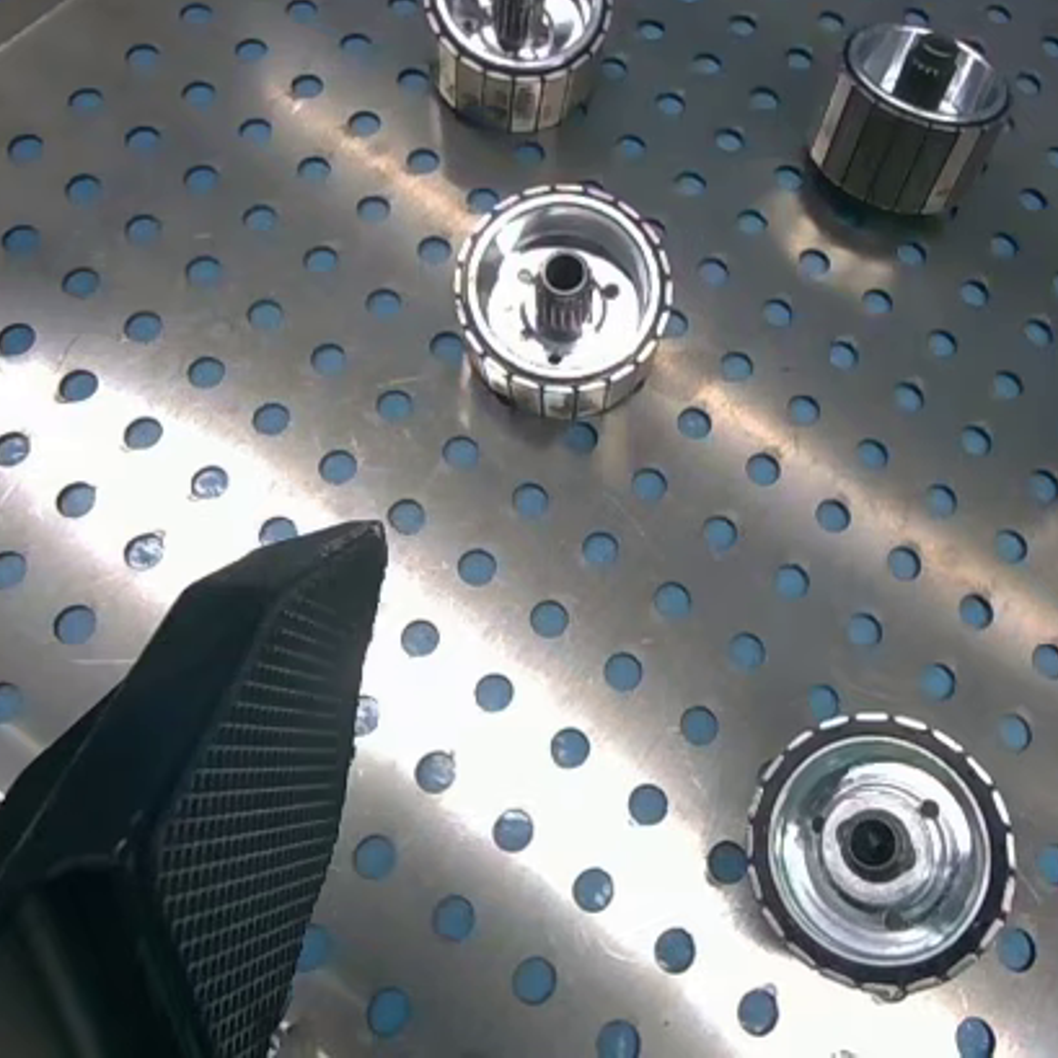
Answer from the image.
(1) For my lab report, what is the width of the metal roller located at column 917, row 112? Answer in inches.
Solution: ~1.4 inches
